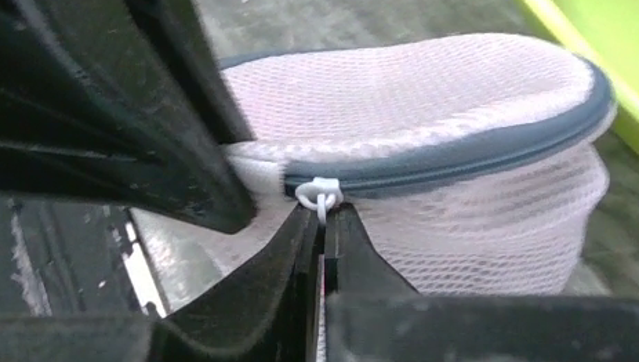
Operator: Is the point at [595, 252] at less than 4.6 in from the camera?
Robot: No
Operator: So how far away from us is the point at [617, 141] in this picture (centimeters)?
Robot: Depth: 28.8 cm.
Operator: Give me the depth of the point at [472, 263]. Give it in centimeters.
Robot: 16.9 cm or so.
